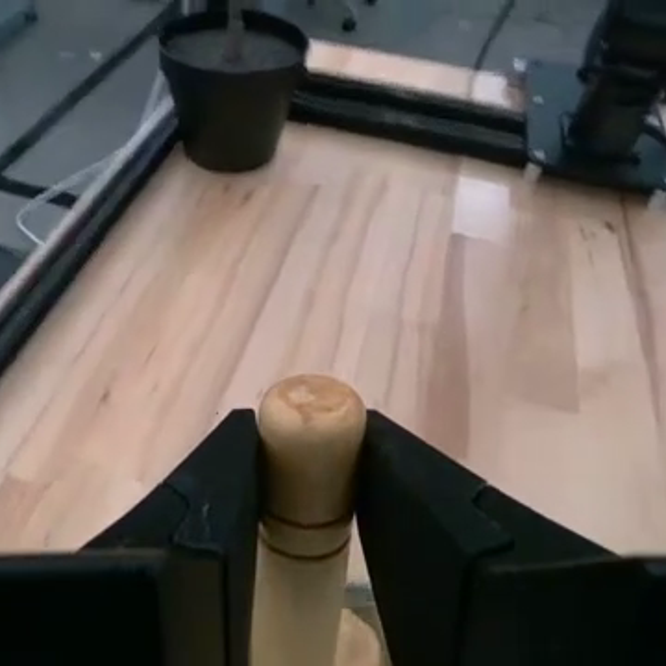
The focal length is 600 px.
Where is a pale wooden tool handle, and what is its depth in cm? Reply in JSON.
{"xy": [311, 415], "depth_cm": 9.1}
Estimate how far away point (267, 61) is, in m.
0.472
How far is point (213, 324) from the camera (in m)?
0.399
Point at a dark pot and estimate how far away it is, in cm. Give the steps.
Pixel: (234, 95)
Endpoints: (171, 91), (293, 91)
Apparent size = 293 − 171 = 122 px
Physical size ≈ 9.5 cm
Distance from the camera = focal length × physical size ÷ apparent size = 600 × 9.5 ÷ 122 = 46.7 cm
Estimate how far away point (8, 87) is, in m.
2.268
